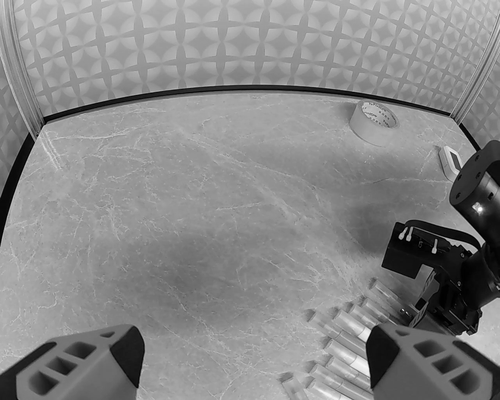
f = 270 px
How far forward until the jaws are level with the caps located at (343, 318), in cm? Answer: 10.9
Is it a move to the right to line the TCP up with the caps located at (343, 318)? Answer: yes
